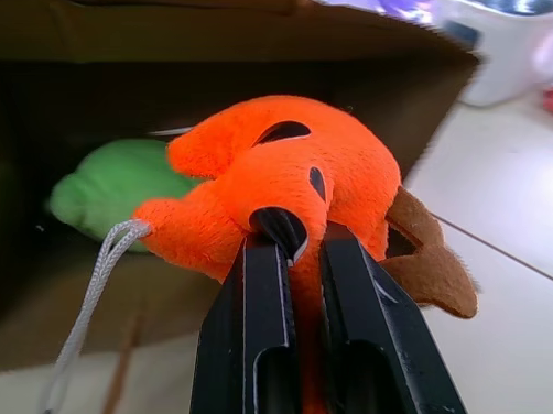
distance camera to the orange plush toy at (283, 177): 4 inches.
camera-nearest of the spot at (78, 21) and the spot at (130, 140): The spot at (78, 21).
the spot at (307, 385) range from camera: 3 inches.
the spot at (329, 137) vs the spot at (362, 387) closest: The spot at (362, 387).
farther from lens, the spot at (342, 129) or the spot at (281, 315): The spot at (342, 129).
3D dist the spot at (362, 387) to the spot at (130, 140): 8 inches.
